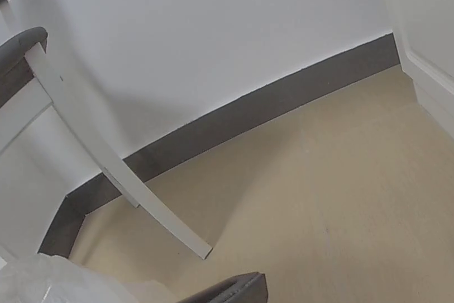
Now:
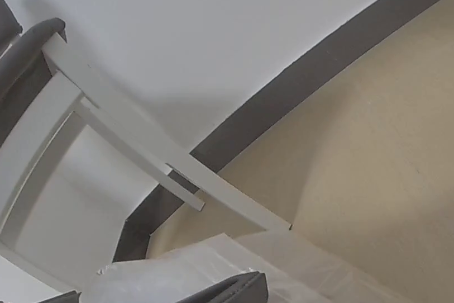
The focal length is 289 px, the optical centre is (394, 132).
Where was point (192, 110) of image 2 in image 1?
[148, 112]
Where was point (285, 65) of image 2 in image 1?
[242, 92]
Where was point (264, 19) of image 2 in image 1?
[232, 48]
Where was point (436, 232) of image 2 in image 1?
[326, 289]
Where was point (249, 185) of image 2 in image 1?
[184, 197]
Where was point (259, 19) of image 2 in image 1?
[228, 47]
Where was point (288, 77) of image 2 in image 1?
[243, 105]
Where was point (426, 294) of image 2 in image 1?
out of view
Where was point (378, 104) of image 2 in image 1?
[313, 155]
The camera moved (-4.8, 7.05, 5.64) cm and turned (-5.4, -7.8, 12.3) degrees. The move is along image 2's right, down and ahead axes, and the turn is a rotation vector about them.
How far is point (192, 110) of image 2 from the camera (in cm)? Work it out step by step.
Same point in image 1: (148, 112)
Lens distortion: too large to triangulate
Depth: about 61.5 cm
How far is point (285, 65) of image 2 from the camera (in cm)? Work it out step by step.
Same point in image 1: (242, 92)
Lens distortion: too large to triangulate
Depth: about 65.7 cm
